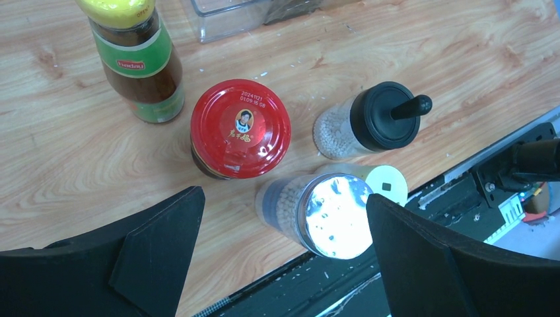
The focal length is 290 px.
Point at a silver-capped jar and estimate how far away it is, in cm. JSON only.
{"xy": [310, 206], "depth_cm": 18.1}
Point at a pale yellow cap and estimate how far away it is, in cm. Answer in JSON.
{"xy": [115, 13], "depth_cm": 11.9}
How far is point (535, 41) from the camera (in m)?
0.494
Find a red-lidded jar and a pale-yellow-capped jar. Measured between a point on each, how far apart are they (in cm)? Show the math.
Red-lidded jar: at (240, 119), depth ≈ 18.3 cm
Pale-yellow-capped jar: at (142, 69), depth ≈ 16.7 cm
Gap across the image ≈ 6.2 cm
Depth gap = 18.3 - 16.7 = 1.6 cm
Total distance = √(gap across the image² + depth gap²) = √(6.2² + 1.6²) = 6.4 cm
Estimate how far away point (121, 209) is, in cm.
27.8
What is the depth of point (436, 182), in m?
0.405
